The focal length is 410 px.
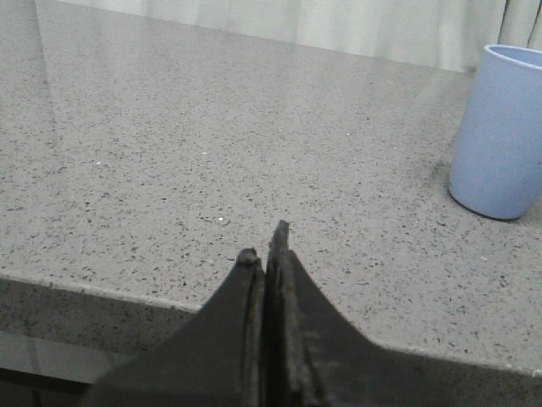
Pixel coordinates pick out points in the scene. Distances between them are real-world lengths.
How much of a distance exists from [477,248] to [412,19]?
56.0cm

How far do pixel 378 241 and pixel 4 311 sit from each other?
198 mm

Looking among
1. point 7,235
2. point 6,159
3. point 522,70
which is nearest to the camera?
point 7,235

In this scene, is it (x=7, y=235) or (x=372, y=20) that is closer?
(x=7, y=235)

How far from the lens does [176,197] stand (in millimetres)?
261

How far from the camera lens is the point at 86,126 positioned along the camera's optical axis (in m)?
0.329

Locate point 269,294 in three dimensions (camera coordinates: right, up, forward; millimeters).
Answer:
(-1, -29, 110)

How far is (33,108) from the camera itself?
1.130 feet

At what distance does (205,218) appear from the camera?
24.5 centimetres

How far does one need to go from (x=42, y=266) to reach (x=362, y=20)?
0.666 m

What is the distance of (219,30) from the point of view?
74.6 centimetres

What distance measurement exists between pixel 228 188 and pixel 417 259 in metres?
0.126

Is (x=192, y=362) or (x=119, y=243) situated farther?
(x=119, y=243)

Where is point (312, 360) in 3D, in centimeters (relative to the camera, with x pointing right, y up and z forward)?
(0.6, -2.8, 6.5)

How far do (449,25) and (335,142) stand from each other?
0.474 metres

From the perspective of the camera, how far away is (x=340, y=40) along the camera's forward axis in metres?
0.736

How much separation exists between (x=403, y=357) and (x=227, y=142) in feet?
0.709

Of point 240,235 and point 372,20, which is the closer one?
point 240,235

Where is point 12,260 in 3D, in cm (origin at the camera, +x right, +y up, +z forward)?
(-12.1, -3.5, 19.5)

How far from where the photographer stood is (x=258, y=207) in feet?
0.868

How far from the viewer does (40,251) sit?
0.203 m

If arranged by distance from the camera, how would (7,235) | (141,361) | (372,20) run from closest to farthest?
(141,361)
(7,235)
(372,20)

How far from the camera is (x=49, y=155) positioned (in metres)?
0.282
